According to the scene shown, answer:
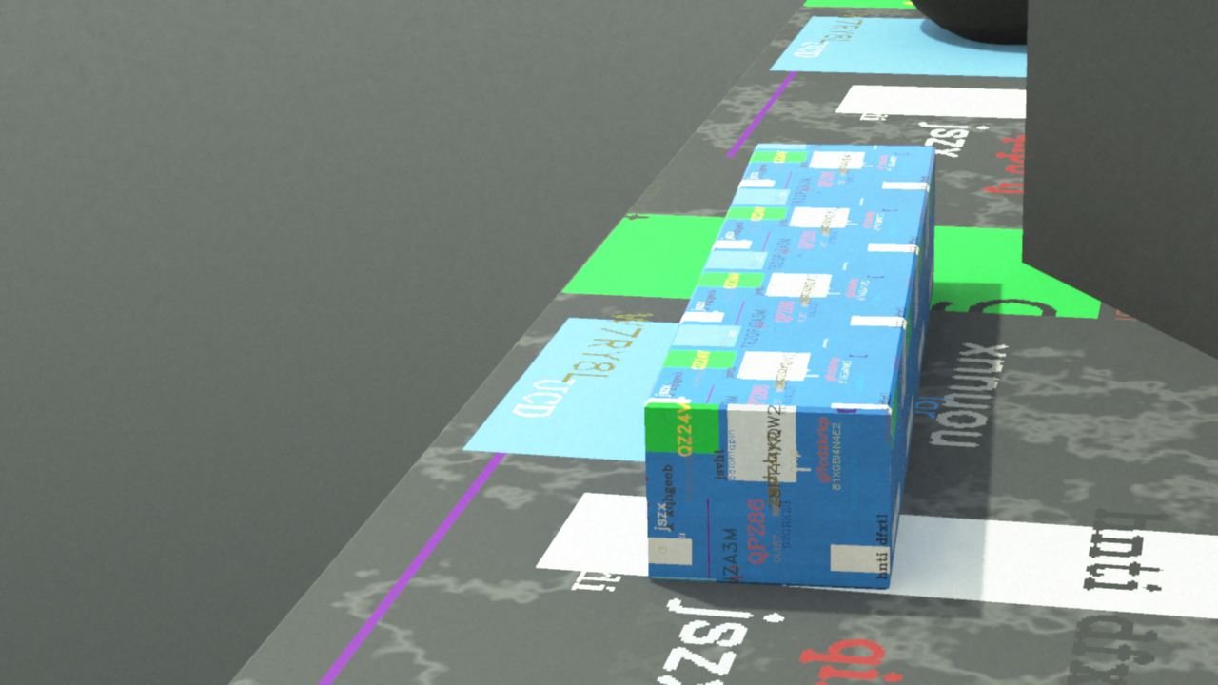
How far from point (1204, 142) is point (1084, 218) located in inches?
2.24

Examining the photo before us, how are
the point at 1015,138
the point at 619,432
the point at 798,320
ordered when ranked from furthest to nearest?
1. the point at 1015,138
2. the point at 619,432
3. the point at 798,320

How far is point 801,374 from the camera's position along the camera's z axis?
0.48 metres

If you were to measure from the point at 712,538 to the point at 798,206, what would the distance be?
0.444 feet

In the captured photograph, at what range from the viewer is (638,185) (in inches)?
149.46

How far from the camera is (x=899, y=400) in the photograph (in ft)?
1.61

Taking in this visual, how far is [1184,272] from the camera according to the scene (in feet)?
1.96

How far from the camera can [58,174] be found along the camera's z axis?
3955 millimetres

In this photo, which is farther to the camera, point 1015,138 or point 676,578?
point 1015,138

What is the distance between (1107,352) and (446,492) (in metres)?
0.17

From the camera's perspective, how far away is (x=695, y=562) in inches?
18.79

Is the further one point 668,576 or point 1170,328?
point 1170,328

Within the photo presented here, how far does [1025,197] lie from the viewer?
657mm

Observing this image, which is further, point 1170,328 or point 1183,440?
point 1170,328

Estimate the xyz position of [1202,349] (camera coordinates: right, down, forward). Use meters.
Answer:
(0.139, 0.002, 0.594)

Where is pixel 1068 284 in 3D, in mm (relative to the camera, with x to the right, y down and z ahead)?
(116, -15, 644)

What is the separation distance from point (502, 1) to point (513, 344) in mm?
2146

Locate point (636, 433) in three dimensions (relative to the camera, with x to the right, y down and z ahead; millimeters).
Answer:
(6, 20, 554)

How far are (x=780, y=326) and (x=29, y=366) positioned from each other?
8.829 ft

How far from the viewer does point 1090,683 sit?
435 mm

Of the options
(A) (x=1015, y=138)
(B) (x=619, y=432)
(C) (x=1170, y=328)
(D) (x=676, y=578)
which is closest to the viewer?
(D) (x=676, y=578)

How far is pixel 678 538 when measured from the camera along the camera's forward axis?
47.6cm
